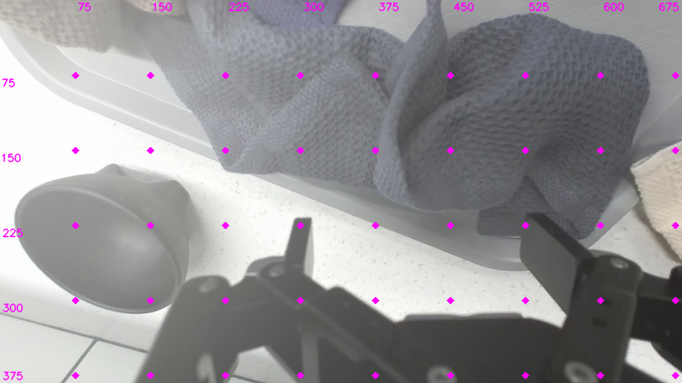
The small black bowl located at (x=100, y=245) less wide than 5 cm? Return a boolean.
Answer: False
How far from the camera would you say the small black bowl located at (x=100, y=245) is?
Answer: About 32.6 cm.
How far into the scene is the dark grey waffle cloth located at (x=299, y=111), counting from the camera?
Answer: About 21.2 cm.
